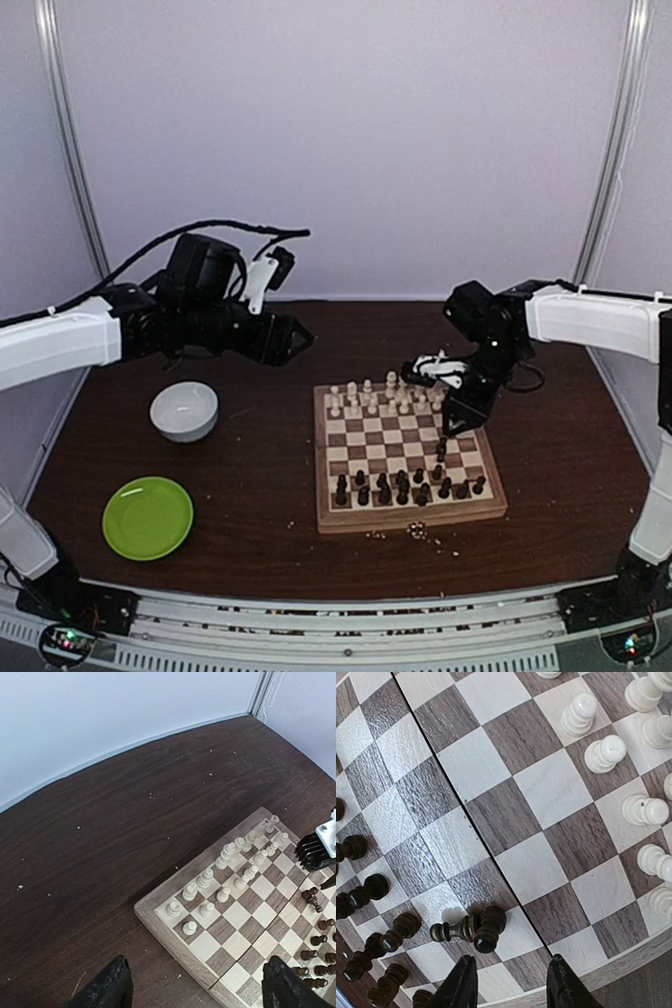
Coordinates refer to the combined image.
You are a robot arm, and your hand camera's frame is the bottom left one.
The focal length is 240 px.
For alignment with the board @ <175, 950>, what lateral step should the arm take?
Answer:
2.7 centimeters left
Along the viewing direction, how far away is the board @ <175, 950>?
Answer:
approx. 27.2 centimeters
